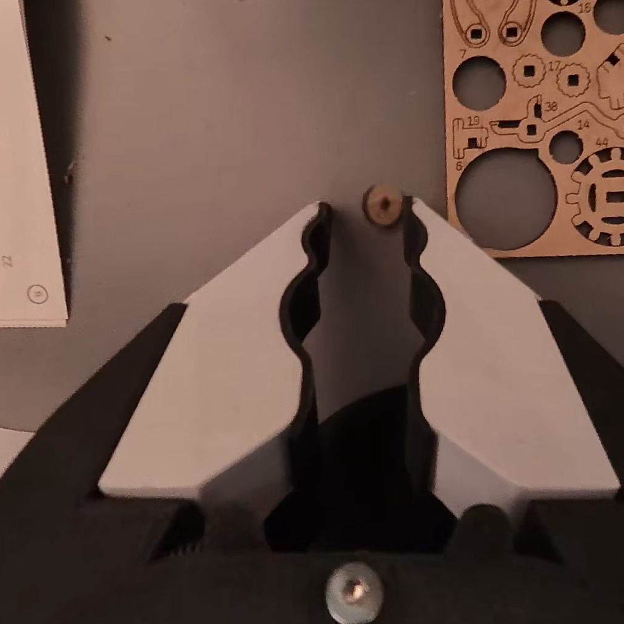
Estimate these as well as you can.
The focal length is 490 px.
Question: Which is nearer to us in this shot, point (172,184) or point (63,486)?
Answer: point (63,486)

Question: Guess how far the small round wooden washer at (383,206) is from the lens. (Unit: millimeters)
Answer: 149

Question: how far away is point (322,531) from the camera in this shot
(Unit: millimeters)
Answer: 159

Question: For this image, determine the depth of point (22,504). (Unit: millimeters)
Answer: 71

Question: Point (602,490) is it farther from camera than point (297,529)? Reply YES or NO.
Answer: NO

